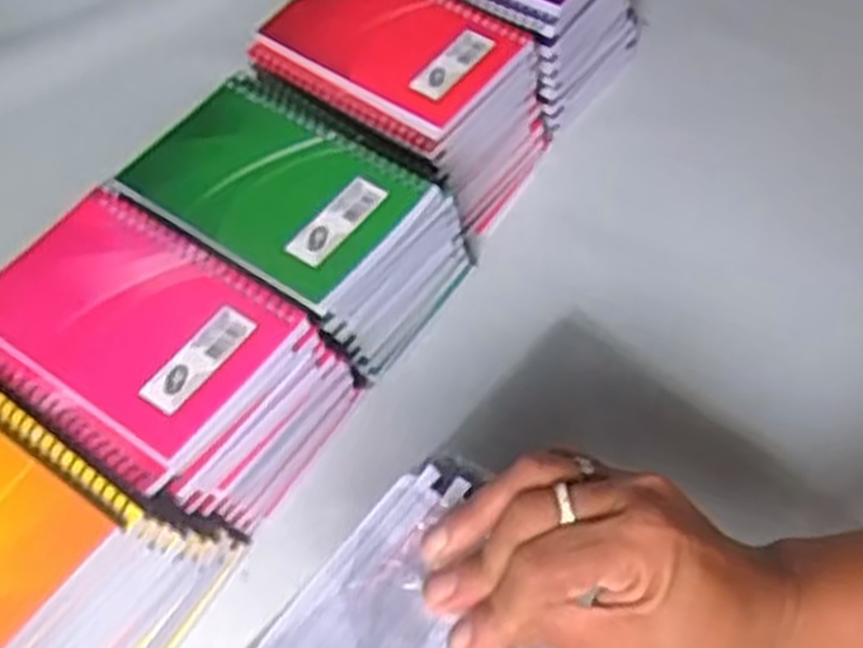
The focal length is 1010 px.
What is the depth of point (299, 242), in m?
0.462
